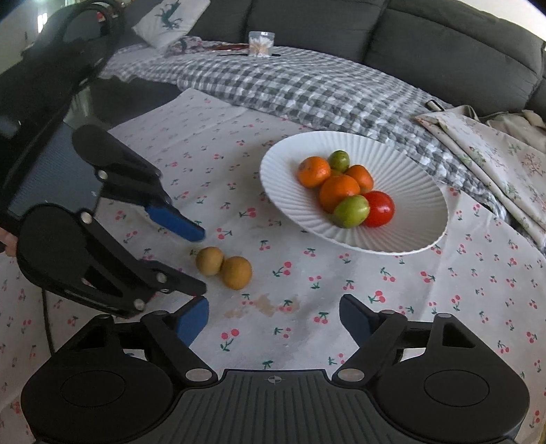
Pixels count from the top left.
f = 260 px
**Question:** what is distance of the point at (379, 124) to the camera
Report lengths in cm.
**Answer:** around 37.2cm

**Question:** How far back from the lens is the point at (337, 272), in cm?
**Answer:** around 22.5cm

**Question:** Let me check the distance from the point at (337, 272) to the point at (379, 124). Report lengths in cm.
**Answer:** around 27.5cm

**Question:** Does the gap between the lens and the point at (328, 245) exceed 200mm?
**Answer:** yes

